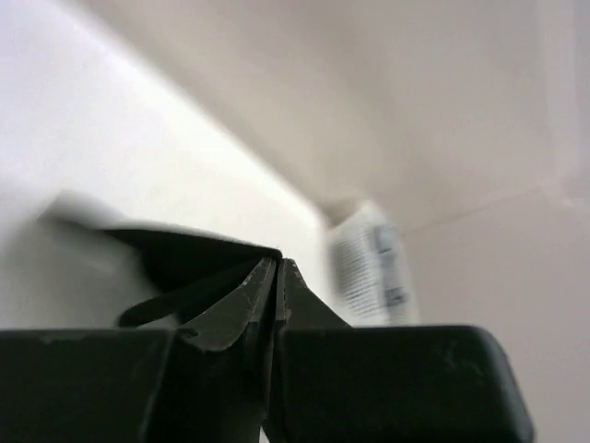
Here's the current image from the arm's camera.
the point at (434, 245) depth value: 98.7 cm
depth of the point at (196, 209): 55.4 cm
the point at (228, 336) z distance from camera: 7.2 cm
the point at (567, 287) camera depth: 75.9 cm
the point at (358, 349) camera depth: 3.3 cm
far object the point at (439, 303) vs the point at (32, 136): the point at (439, 303)
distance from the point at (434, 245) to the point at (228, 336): 100.5 cm
